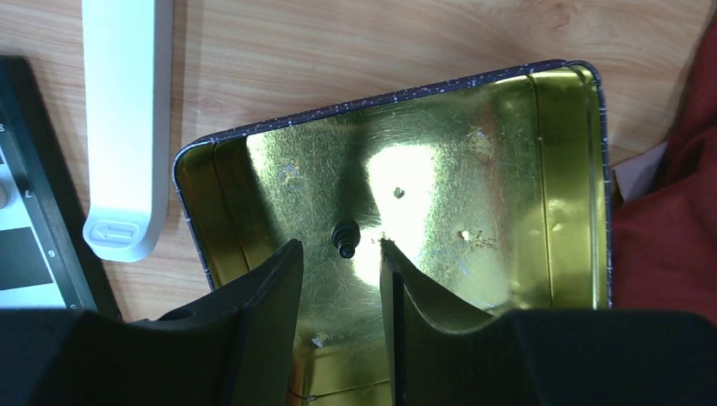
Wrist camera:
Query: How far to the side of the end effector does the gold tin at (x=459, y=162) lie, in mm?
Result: right: 61 mm
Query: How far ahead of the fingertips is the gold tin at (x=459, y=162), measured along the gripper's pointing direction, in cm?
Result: about 5.9 cm
